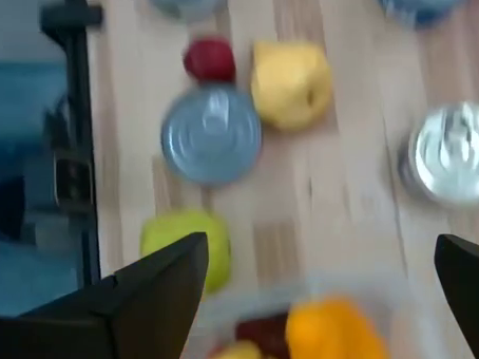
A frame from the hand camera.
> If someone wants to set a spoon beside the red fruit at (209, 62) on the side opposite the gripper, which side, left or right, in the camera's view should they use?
Left
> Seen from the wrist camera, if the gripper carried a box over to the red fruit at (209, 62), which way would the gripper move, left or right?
Left
